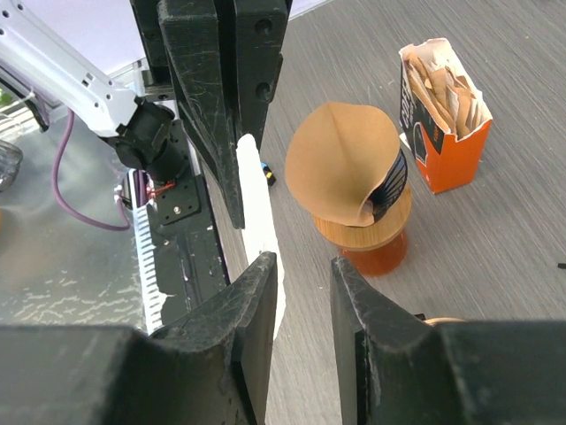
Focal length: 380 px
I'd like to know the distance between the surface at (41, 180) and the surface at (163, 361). 83.3 cm.
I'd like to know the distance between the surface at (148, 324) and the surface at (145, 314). 1.5 cm.
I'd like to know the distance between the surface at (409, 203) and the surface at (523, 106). 30.0 cm.
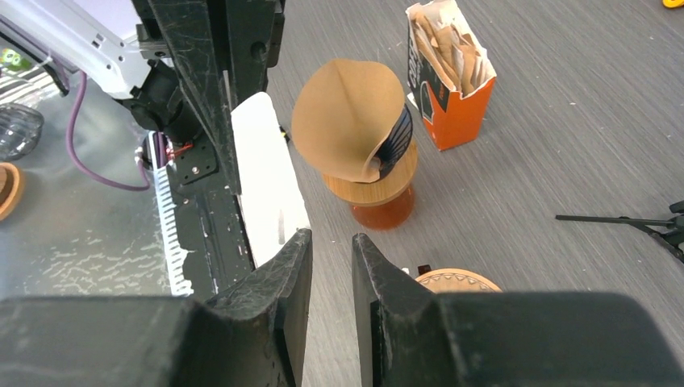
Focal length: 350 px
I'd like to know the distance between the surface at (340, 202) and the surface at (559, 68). 36.7 cm.
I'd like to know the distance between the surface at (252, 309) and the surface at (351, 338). 39.4 cm.
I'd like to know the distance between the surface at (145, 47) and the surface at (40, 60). 73.4 cm.
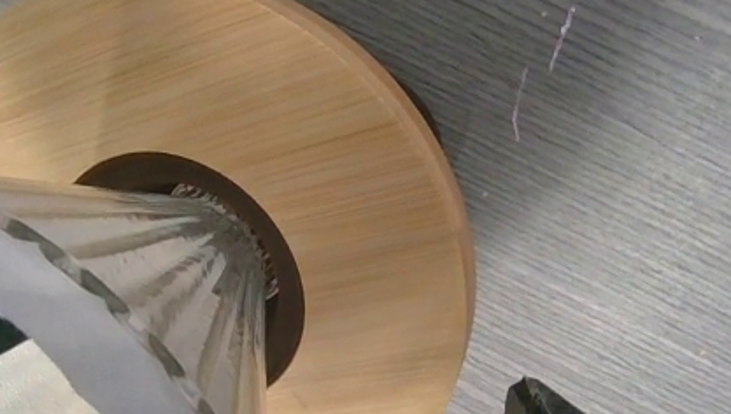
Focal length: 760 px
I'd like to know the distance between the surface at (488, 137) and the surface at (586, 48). 3.6 cm.
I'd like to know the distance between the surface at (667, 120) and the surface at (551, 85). 3.2 cm.
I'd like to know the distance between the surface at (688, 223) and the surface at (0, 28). 17.8 cm.
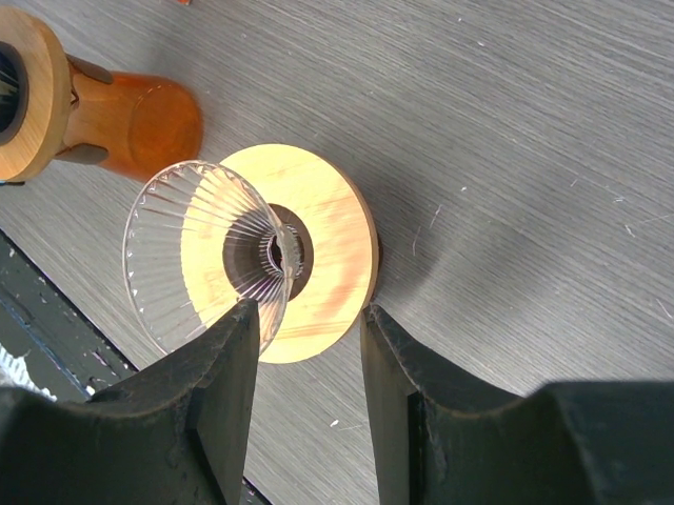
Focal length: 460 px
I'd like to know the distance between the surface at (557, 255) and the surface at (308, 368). 19.2 cm.
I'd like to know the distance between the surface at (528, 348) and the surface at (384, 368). 22.8 cm.
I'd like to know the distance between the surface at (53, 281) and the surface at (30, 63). 27.8 cm.
